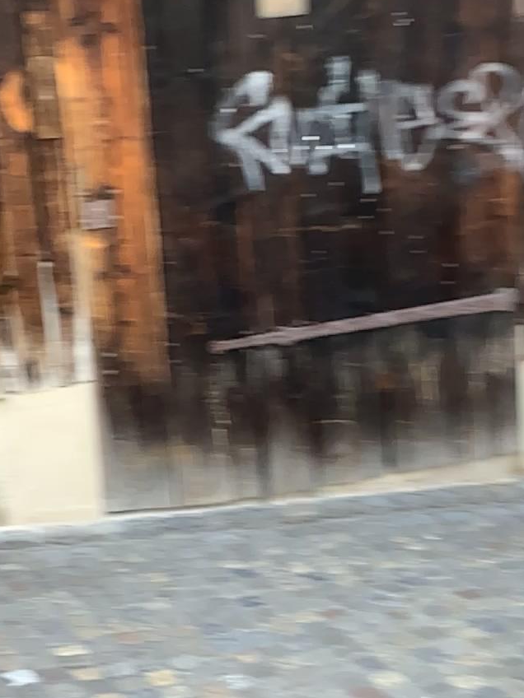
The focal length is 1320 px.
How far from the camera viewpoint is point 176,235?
4.95m

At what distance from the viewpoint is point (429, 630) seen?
162 inches

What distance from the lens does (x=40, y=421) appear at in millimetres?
4888

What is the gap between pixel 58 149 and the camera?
472 centimetres

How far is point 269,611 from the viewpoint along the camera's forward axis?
423 centimetres

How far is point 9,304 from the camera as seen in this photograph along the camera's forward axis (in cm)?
476

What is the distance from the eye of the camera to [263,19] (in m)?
4.90

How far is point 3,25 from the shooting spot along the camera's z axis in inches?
180

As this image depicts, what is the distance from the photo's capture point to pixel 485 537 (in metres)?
4.95
